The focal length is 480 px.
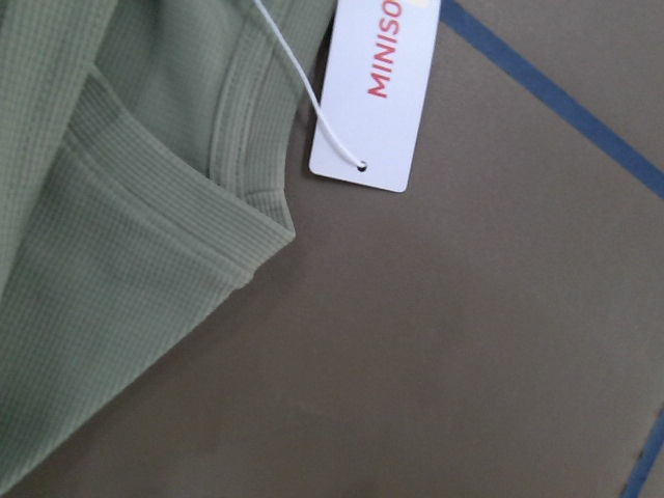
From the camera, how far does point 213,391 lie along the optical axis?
166mm

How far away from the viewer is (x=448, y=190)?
0.190m

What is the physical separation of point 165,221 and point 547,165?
0.154 metres

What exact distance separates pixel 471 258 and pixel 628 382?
0.101 meters

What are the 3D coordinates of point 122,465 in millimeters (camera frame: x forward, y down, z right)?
(159, 73, -70)

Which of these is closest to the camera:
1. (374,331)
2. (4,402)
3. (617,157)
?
(4,402)

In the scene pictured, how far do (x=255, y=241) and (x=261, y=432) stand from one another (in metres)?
0.069

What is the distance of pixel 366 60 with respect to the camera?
0.577 feet

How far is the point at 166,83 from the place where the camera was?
157mm

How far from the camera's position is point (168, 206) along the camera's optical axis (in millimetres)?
158

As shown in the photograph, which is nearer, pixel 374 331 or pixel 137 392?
pixel 137 392

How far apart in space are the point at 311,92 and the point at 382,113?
0.091ft

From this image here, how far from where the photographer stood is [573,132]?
0.206m

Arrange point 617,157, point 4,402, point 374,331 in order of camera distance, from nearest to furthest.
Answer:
point 4,402 < point 374,331 < point 617,157

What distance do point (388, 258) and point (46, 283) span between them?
11.6 cm

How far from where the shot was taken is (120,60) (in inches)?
6.04

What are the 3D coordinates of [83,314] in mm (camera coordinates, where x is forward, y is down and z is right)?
(153, 22, -80)

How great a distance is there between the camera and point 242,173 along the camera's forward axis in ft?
0.544

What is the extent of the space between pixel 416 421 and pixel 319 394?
0.141ft

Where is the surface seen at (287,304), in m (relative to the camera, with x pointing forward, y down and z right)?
(0.172, 0.021, -0.016)

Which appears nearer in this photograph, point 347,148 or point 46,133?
point 46,133

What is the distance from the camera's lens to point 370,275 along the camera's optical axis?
7.14 inches
